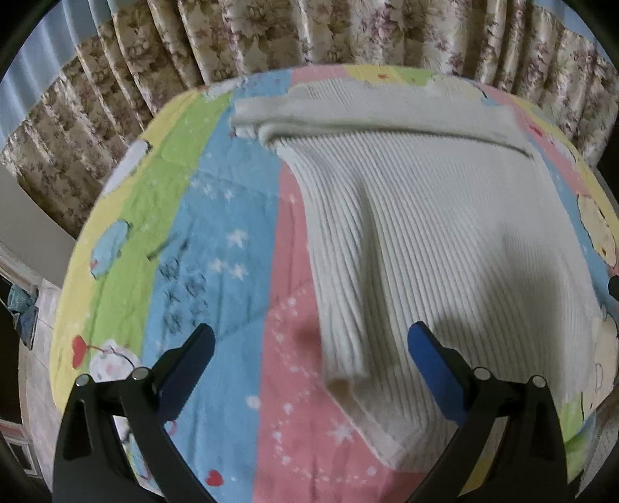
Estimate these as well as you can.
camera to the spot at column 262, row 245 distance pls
19.1 centimeters

